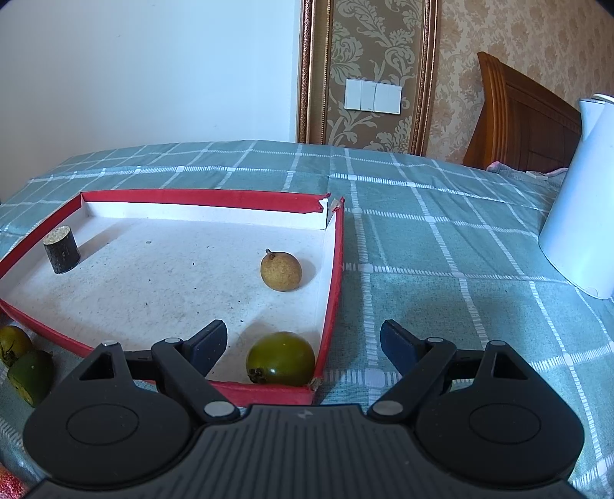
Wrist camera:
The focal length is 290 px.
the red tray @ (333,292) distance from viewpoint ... 17.1 centimetres.
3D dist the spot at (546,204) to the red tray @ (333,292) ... 54.8 centimetres.
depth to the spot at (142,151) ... 51.7 centimetres.
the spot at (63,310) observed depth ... 17.1 centimetres.
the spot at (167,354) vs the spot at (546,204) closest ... The spot at (167,354).
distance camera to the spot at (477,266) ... 24.7 centimetres.
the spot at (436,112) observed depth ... 80.4 centimetres.
